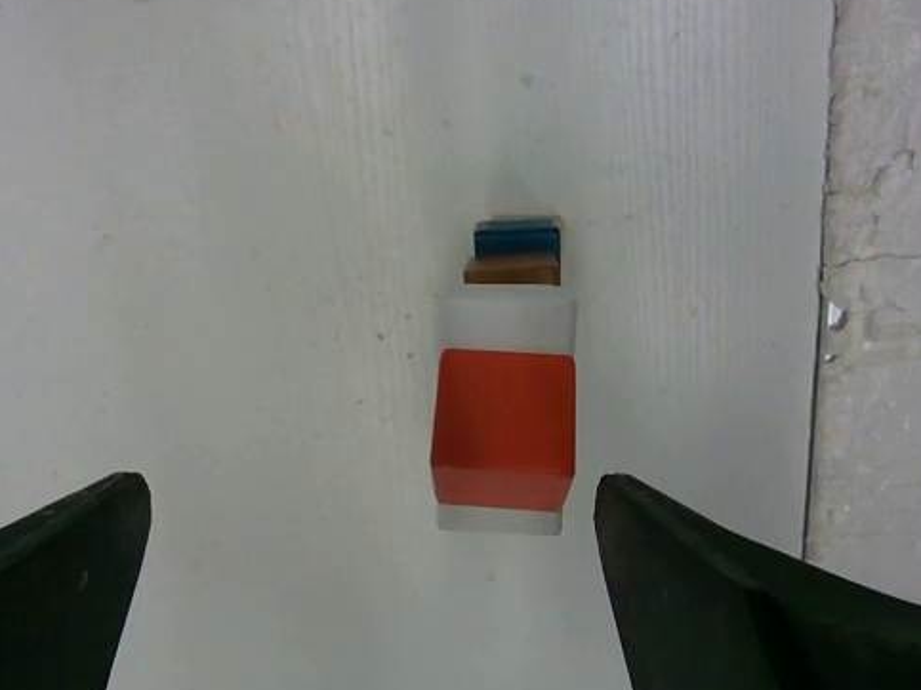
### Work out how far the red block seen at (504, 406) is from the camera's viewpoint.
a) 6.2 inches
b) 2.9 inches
a

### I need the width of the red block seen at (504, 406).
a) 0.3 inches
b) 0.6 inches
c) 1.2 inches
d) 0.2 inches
c

